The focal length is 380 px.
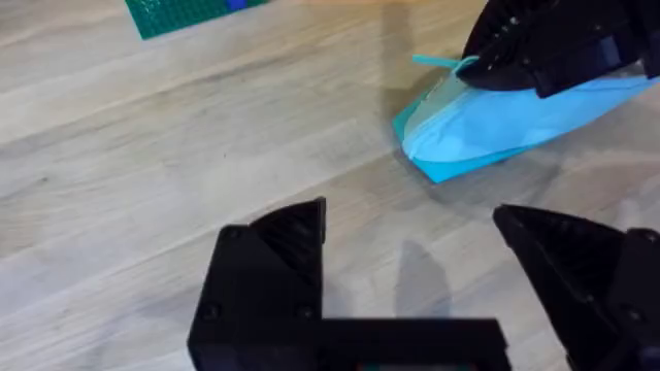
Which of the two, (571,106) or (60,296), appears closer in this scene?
(60,296)

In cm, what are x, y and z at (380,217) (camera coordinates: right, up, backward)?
(4.7, -2.5, -33.6)

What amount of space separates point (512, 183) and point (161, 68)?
35.0cm

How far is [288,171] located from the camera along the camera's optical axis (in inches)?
13.24

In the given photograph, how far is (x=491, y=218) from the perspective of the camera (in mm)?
350

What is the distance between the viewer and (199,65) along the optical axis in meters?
0.354

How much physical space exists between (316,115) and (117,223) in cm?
19.4

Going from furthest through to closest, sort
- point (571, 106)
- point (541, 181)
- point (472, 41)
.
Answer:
point (541, 181), point (571, 106), point (472, 41)

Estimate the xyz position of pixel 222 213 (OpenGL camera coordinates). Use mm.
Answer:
(-89, -20, -317)

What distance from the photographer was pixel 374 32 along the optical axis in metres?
0.394

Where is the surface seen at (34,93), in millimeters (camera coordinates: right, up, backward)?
(-254, 84, -326)

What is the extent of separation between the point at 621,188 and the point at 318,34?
34.6 centimetres

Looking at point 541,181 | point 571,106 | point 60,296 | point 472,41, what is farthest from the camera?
point 541,181

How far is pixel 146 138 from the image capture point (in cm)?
32.7

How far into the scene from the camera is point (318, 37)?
15.04 inches

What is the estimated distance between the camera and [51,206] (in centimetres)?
30.1

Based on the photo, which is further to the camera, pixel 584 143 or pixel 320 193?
pixel 584 143

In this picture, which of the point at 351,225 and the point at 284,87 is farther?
the point at 284,87

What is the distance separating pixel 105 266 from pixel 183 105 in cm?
15.0

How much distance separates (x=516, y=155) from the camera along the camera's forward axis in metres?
0.375

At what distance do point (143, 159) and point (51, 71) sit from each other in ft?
0.389

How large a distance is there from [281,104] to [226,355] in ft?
0.934

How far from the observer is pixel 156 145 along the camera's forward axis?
0.326 meters
